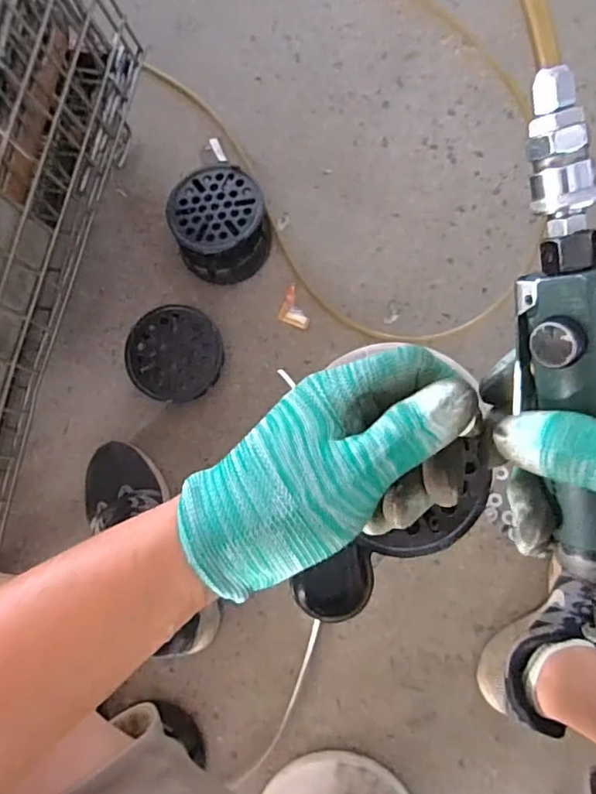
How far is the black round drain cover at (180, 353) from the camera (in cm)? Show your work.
Edges: (124, 353), (224, 353)
Physical span ≈ 14.2 cm
Span in the image = 224 - 124 = 100 px
Focal length ≈ 540 px
Distance = focal length × physical span / span in the image = 540 × 14.2 / 100 = 76.7 cm
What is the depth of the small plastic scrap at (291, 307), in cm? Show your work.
Edges: (294, 285), (280, 321)
Physical span ≈ 5.6 cm
Span in the image = √((294 - 280)² + (321 - 285)²) = 39 px
Distance = focal length × physical span / span in the image = 540 × 5.6 / 39 = 77.5 cm
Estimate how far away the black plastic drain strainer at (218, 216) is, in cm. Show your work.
Edges: (221, 163), (221, 285)
Physical span ≈ 17.5 cm
Span in the image = 285 - 163 = 122 px
Distance = focal length × physical span / span in the image = 540 × 17.5 / 122 = 77.5 cm
